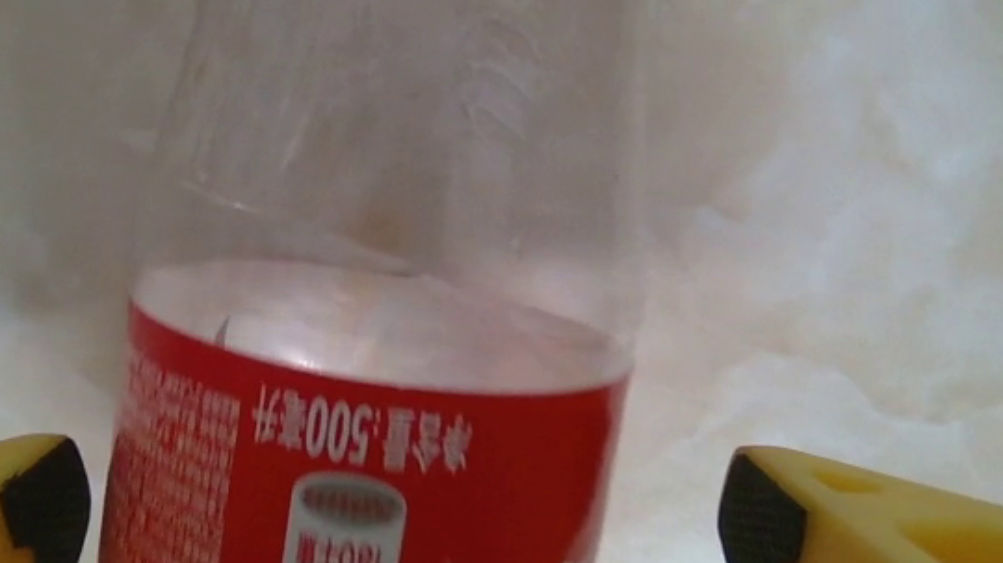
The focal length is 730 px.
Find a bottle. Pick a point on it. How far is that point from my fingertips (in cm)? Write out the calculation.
Where the fingertips would meet: pixel (404, 477), depth ≈ 9.4 cm
Bottle: pixel (285, 454), depth ≈ 6.5 cm
Forward = object depth - fingertip depth = 6.5 - 9.4 = -2.9 cm
Right of the fingertips ≈ -1.1 cm
Down from the fingertips ≈ -1.3 cm
Straight-line distance = √(forward² + right² + down²) = √((-2.9)² + (-1.1)² + (-1.3)²) = 3.4 cm
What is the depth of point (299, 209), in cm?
12.3
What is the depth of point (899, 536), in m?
0.07
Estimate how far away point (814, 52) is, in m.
0.13
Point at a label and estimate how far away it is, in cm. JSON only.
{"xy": [292, 510], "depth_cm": 6.5}
